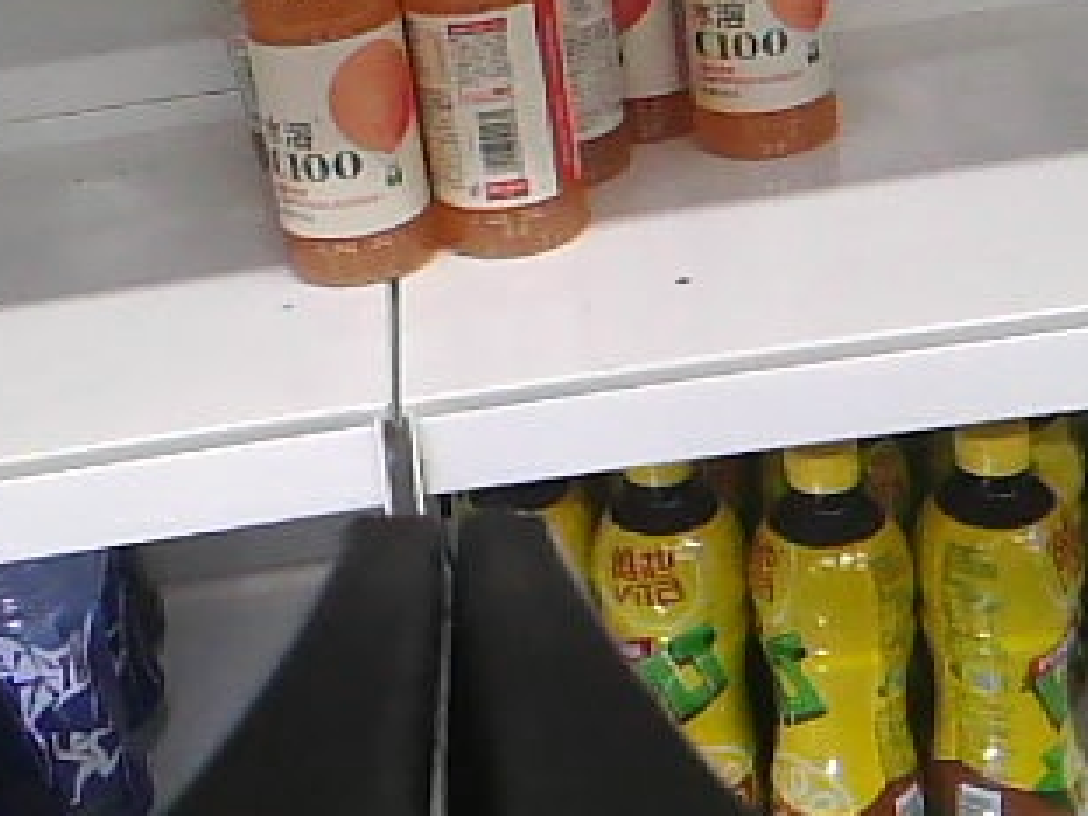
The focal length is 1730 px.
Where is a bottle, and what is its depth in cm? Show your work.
Location: (827, 569)
Endpoints: (772, 666), (908, 658)
Apparent span = √((908 − 772)² + (666 − 658)²) = 136 px
Real span ≈ 5.7 cm
Distance = focal length × real span ÷ apparent span = 1730 × 5.7 ÷ 136 = 72.5 cm
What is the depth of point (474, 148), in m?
0.688
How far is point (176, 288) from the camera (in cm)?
72.3
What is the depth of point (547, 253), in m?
0.702
